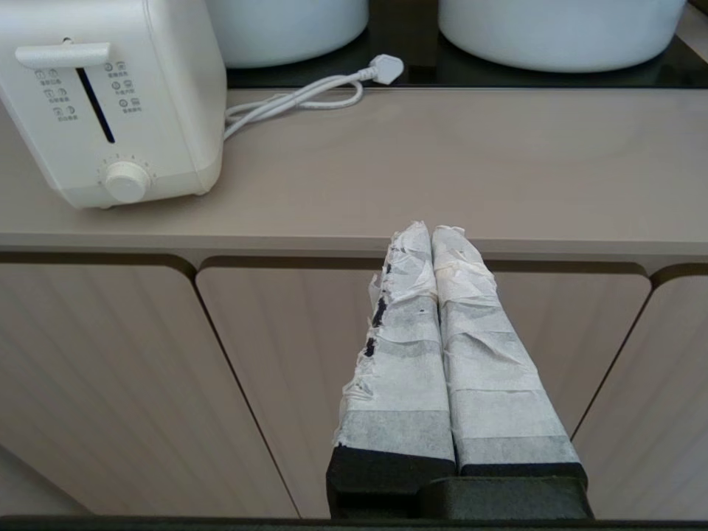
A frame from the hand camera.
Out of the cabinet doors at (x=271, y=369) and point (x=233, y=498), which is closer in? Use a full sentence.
In the comparison between the cabinet doors at (x=271, y=369) and point (x=233, y=498), the closer to the camera is the cabinet doors at (x=271, y=369).
